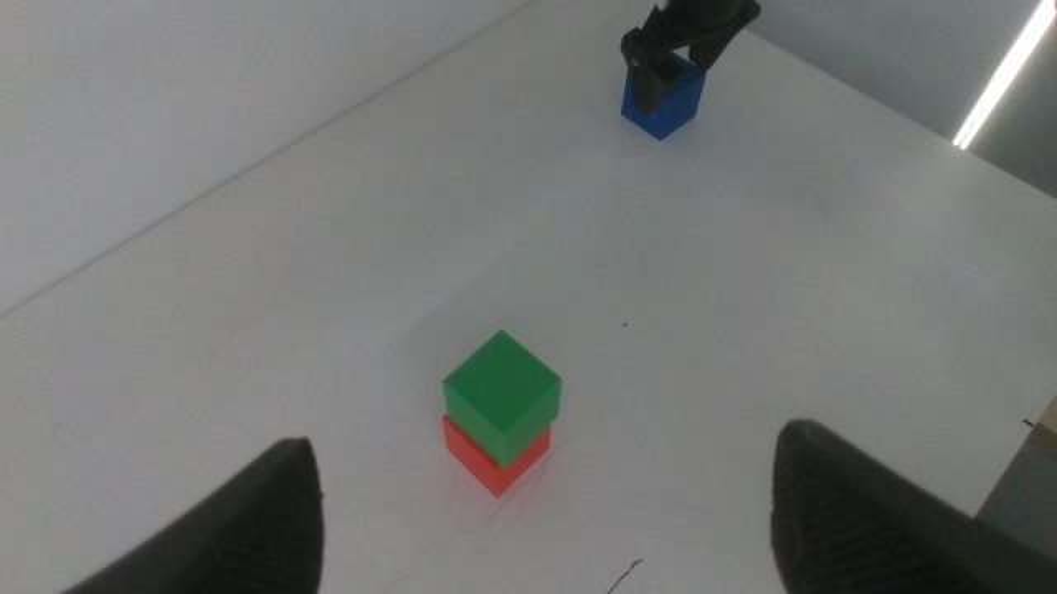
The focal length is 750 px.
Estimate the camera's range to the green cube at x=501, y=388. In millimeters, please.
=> Its depth is about 438mm.
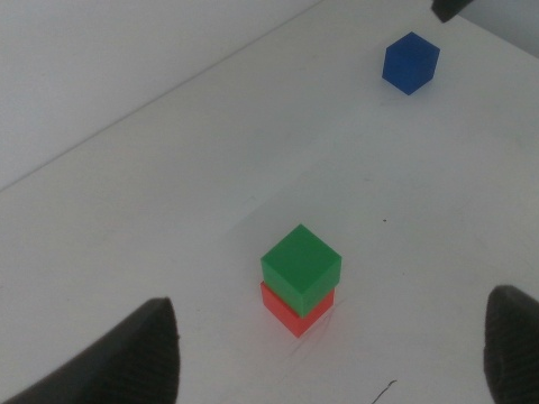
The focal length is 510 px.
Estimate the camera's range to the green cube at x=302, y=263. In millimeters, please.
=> Its depth is about 437mm.
